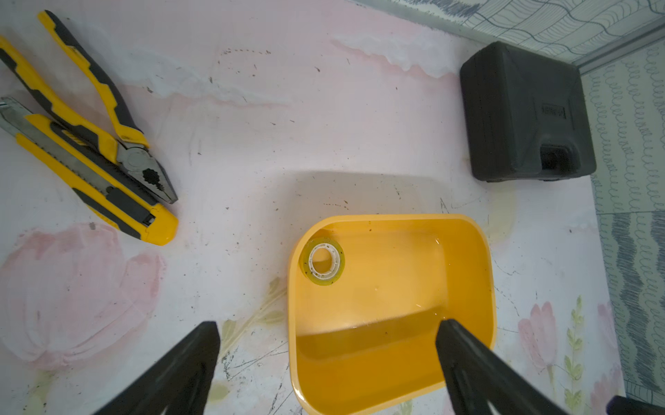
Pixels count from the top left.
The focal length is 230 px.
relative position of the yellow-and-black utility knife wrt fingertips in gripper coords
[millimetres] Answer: The gripper-frame move from the fingertips to the yellow-and-black utility knife is 184 millimetres to the left, 23 millimetres up and 124 millimetres forward.
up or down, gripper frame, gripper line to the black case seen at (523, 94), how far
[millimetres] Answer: The TCP, moving up or down in the tool frame to center on the black case, needs to go 66 millimetres up.
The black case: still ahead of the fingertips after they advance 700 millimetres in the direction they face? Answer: No
